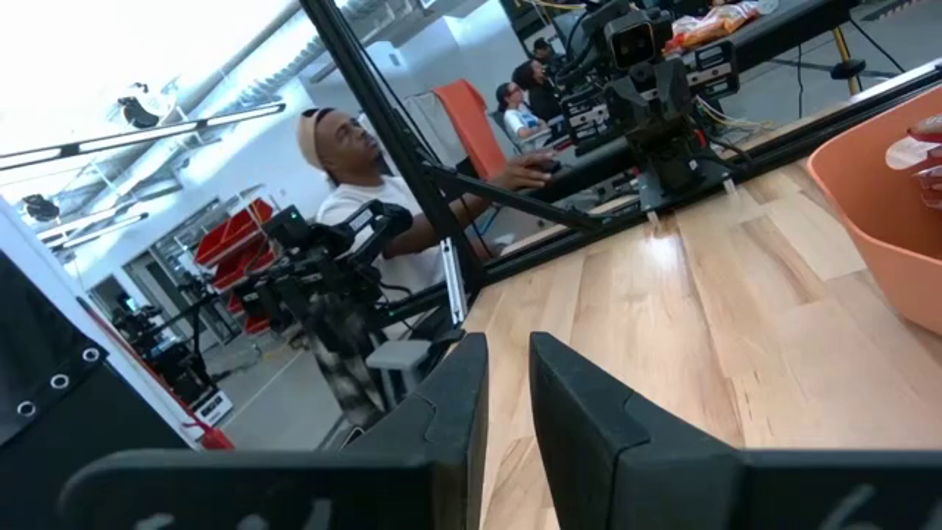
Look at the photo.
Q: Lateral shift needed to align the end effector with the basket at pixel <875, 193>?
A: Close to 26.4 centimetres right.
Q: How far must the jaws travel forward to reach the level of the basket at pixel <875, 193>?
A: The basket at pixel <875, 193>: 22.1 centimetres.
